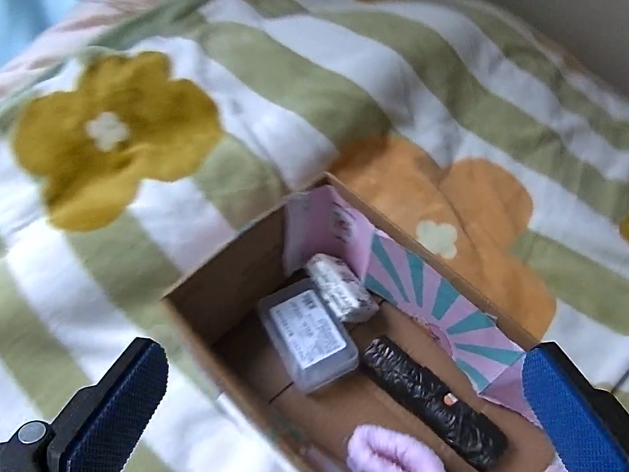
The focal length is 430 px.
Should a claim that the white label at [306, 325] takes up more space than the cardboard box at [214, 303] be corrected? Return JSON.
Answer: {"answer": "yes"}
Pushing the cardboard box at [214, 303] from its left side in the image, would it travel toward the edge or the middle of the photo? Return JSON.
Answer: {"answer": "the middle"}
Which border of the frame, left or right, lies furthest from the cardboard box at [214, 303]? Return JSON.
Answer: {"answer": "right"}
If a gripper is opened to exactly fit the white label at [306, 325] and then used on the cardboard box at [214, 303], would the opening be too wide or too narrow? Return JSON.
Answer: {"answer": "too narrow"}
